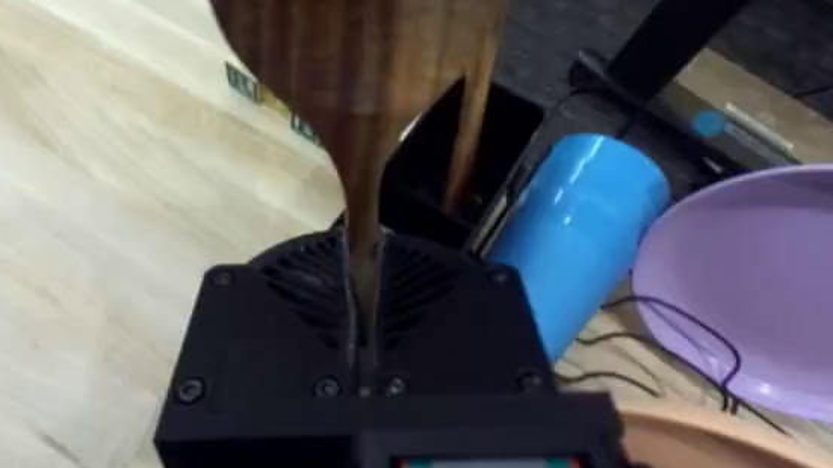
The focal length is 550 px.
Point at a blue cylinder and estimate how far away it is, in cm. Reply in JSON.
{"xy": [576, 236], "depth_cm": 30.0}
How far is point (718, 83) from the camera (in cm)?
154.3
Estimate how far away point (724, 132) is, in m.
1.503
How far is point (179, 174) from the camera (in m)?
0.380
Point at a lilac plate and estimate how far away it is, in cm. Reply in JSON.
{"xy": [750, 290], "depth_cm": 31.8}
